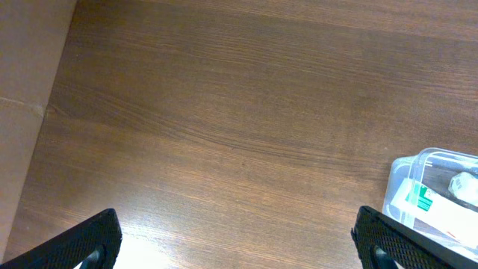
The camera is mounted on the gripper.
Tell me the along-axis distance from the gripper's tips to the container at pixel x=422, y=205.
Roughly 21.7 centimeters ahead of the tips.
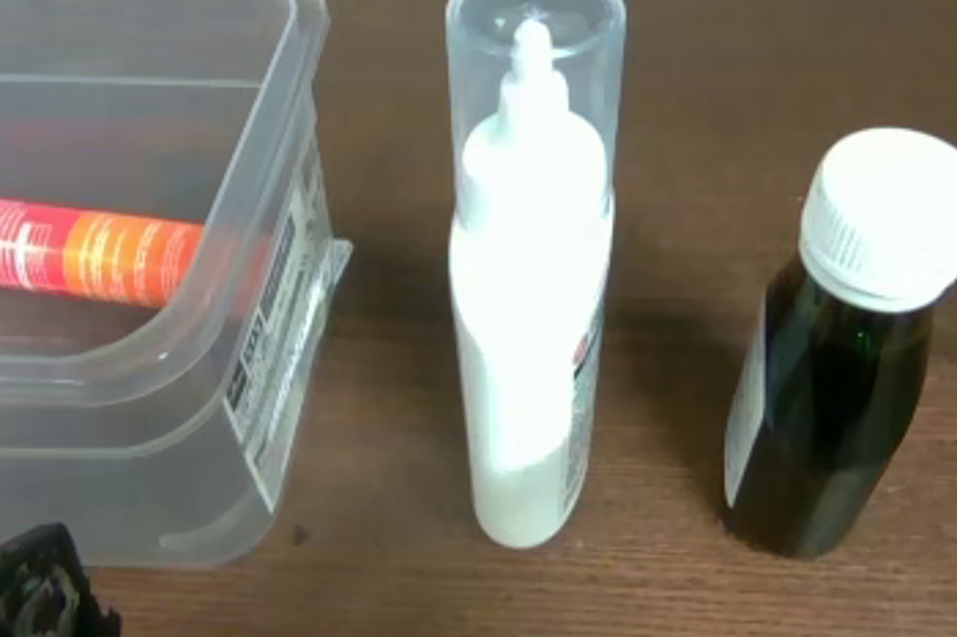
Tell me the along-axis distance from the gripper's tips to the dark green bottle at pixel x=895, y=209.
Roughly 7.2 centimeters ahead of the tips.
